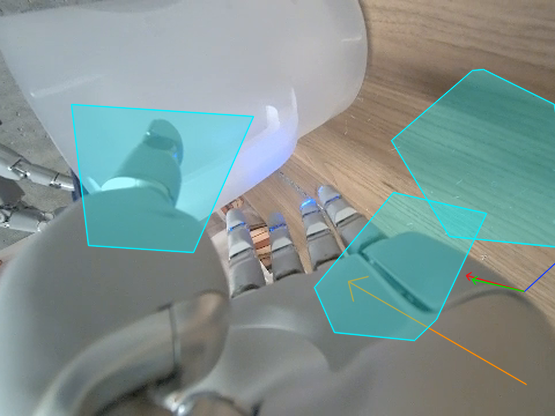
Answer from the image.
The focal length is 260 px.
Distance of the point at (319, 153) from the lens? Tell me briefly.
Close to 40.5 centimeters.

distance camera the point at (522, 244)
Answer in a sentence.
I'd estimate 21.6 centimeters.

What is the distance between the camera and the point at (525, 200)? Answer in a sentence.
It's 20.0 centimeters away.

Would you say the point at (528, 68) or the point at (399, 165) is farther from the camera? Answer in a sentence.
The point at (399, 165) is the more distant one.

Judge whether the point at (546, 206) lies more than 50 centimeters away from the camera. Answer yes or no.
no

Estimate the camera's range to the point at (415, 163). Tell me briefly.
26.8 centimeters from the camera.

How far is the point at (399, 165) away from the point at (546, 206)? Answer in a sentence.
That's roughly 12.3 centimeters.

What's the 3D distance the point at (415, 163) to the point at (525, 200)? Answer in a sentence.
I get 9.2 centimeters.

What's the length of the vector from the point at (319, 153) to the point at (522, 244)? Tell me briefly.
Approximately 25.9 centimeters.

